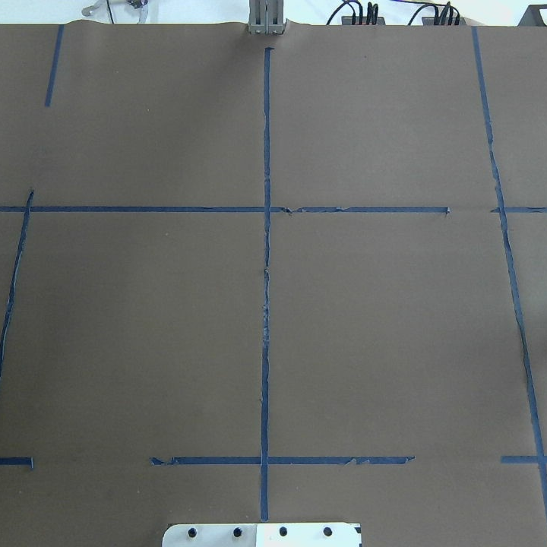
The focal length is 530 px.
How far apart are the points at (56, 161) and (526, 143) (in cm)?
83.6
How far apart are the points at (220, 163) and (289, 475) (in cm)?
52.9
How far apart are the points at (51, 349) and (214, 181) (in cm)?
38.0
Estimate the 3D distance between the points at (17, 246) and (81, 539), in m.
0.461
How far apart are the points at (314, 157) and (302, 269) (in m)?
0.215
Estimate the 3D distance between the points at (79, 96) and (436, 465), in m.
0.872
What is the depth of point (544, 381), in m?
0.797
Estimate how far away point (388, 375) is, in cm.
79.8
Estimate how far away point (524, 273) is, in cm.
85.9
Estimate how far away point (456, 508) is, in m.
0.736
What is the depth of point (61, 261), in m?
0.859
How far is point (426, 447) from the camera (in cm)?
76.3
